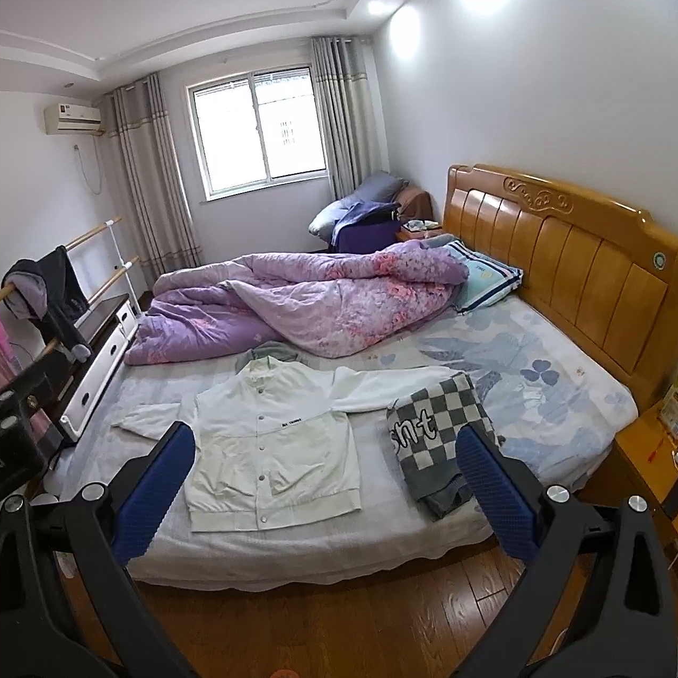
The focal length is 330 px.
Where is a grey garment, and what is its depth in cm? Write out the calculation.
Location: (286, 353)
Endpoints: (239, 358), (300, 351)
Apparent size = √((300 − 239)² + (358 − 351)²) = 61 px
Physical size ≈ 25.3 cm
Depth = focal length × physical size ÷ apparent size = 330 × 25.3 ÷ 61 = 136.9 cm
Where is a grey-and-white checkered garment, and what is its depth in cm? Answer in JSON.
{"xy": [424, 423], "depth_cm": 80.9}
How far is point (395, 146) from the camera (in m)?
2.991
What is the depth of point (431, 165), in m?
2.332
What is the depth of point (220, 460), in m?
0.889
